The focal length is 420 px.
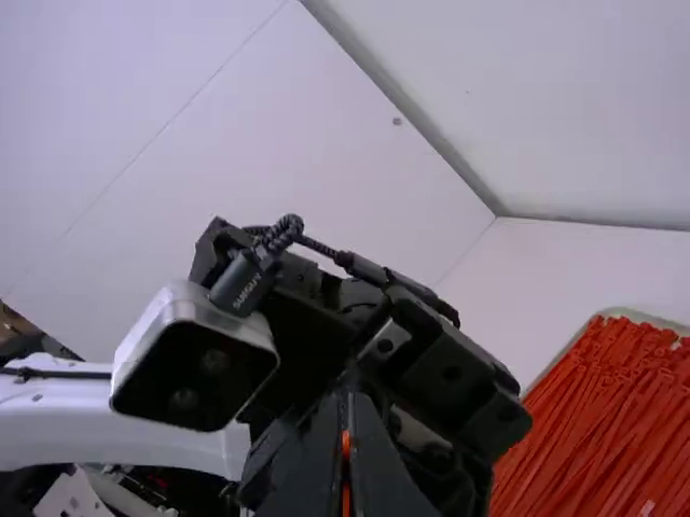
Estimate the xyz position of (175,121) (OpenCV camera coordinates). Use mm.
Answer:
(-313, -261, 769)

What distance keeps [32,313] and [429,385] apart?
0.865 meters

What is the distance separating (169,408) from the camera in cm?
13.8

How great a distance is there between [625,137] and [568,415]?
0.340m

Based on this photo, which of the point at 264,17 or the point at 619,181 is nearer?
the point at 619,181

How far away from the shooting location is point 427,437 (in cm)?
14.2

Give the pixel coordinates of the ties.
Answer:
(620,414)

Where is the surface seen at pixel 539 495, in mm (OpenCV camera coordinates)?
(190, 229, 412)

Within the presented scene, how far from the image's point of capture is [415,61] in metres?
0.740

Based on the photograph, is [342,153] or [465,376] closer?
[465,376]

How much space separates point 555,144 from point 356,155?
14.53 inches

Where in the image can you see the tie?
(345,446)

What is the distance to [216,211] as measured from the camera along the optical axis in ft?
2.648

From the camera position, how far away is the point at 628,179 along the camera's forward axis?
0.564 m

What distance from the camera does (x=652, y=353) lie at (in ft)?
1.418

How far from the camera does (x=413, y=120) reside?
0.868 metres

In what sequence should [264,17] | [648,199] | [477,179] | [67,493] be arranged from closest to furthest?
[67,493] < [648,199] < [264,17] < [477,179]

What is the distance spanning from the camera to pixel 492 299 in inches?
28.68

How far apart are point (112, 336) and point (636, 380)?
831mm
